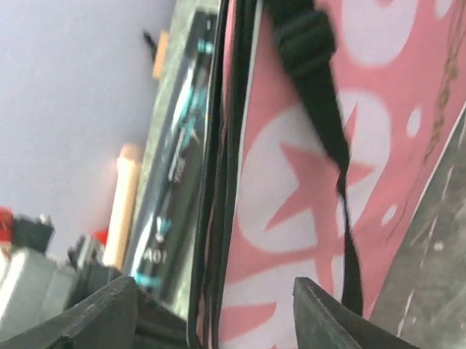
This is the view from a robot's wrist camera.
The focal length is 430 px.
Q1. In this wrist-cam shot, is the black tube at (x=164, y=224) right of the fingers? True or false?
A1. False

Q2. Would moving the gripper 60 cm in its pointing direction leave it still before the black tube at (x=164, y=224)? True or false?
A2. False

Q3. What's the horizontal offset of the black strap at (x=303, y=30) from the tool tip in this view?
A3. From here, 3.3 cm to the right.

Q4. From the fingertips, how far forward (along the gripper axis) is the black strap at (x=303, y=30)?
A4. Something like 7.7 cm.

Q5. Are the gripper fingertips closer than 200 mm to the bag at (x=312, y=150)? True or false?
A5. True

